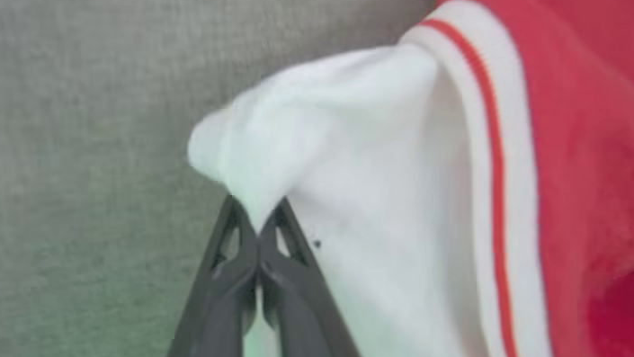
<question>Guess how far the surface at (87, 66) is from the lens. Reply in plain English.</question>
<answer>128 millimeters from the camera.</answer>
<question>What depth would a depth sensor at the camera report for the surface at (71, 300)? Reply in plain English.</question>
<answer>The surface at (71, 300) sits about 123 millimeters away.</answer>
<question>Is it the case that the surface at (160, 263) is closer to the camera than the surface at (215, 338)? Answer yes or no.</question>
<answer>No</answer>
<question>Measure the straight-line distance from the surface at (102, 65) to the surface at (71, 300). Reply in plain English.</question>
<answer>Approximately 72 millimeters.</answer>
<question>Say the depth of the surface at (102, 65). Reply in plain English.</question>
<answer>130 millimeters or so.</answer>
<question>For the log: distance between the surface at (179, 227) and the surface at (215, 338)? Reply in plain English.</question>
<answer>They're about 72 millimeters apart.</answer>
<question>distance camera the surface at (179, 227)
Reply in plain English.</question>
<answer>The surface at (179, 227) sits about 132 millimeters away.</answer>
